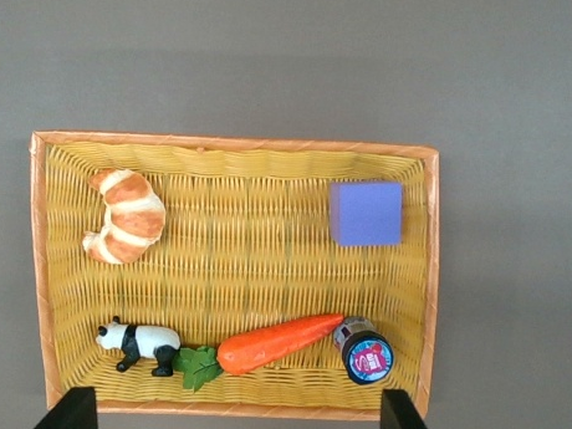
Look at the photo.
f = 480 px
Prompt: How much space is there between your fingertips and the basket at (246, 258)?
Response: 375 mm

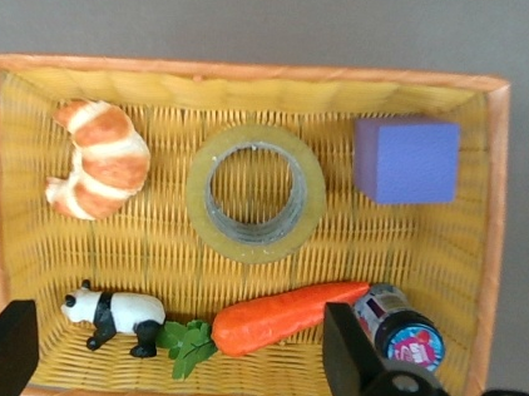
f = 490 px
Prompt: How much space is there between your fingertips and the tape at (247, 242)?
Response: 230 mm

